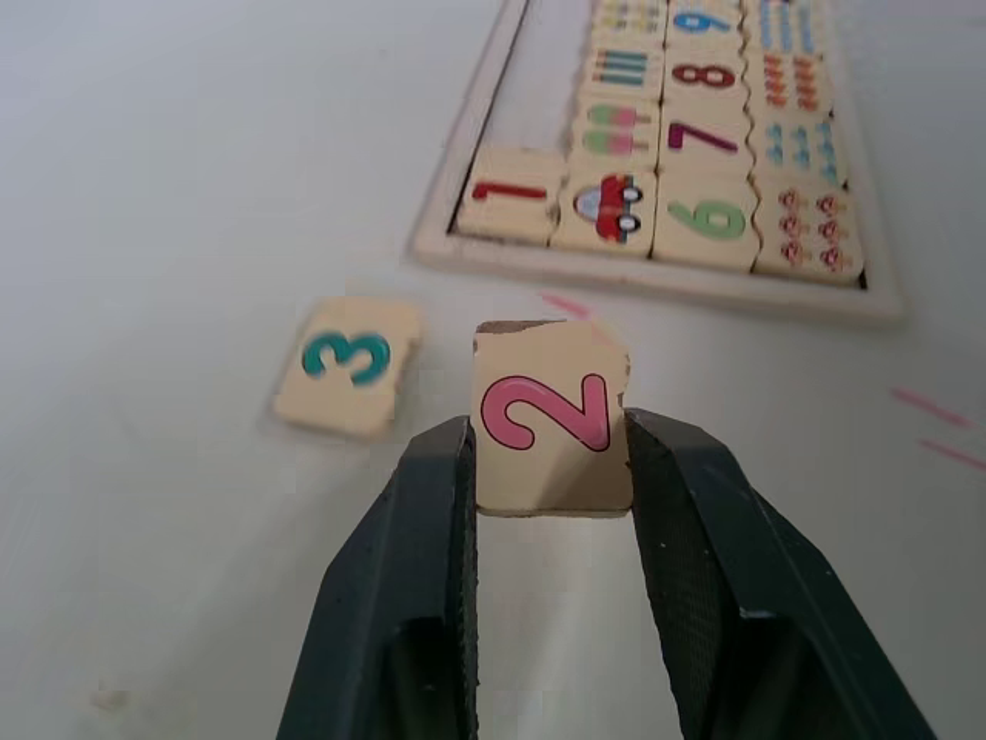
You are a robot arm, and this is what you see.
Question: Can you confirm whether the wooden tile at (549, 381) is narrower than 1cm? (yes/no)
Answer: No.

Question: If you start at the wooden tile at (549, 381) and move toward the rectangular light-wood puzzle board at (644, 145) in the picture, do you go down or up?
Answer: up

Question: Right or left: which way would the rectangular light-wood puzzle board at (644, 145) need to move to be horizontally centred in the frame?
Answer: left

